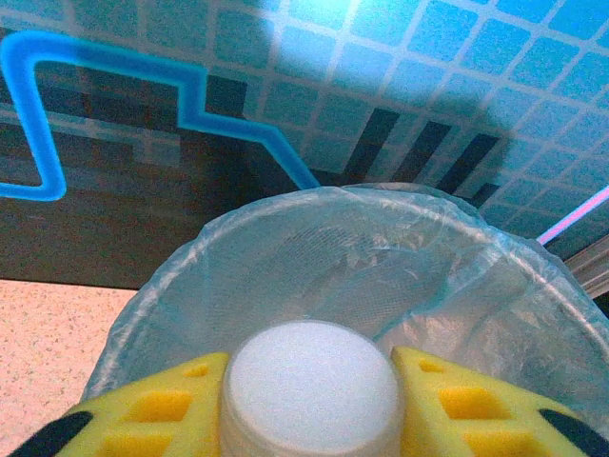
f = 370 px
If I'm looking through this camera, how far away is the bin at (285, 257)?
approximately 227 mm

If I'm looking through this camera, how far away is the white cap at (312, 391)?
approximately 74 mm

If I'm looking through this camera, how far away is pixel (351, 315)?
approximately 284 mm

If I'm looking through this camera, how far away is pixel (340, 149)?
approximately 287 mm

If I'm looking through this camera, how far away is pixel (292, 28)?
approximately 213 mm

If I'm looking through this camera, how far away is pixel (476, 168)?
approximately 309 mm

